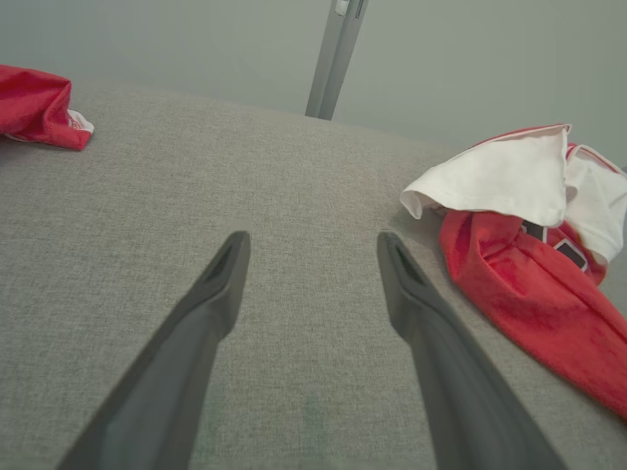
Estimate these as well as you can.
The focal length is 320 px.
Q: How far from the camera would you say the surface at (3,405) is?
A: around 120 millimetres
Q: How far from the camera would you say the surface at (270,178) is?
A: around 266 millimetres
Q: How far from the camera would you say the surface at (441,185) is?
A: around 239 millimetres
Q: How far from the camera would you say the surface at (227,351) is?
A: around 159 millimetres
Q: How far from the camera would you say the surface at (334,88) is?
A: around 711 millimetres
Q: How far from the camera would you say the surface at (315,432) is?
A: around 147 millimetres
